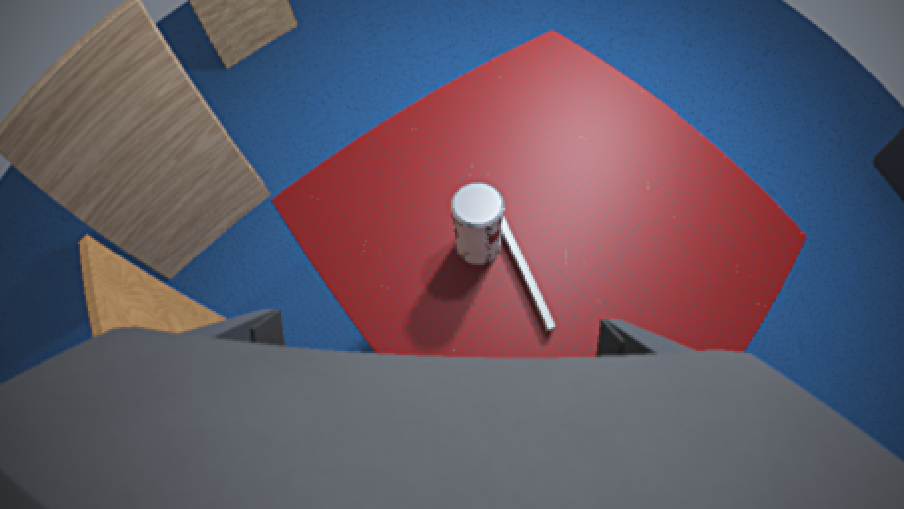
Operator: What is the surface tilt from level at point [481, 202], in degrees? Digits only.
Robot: 0
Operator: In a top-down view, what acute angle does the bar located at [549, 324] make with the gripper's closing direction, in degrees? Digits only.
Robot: 68
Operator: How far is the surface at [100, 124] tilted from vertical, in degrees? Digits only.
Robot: 0
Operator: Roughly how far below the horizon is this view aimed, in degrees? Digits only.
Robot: 65
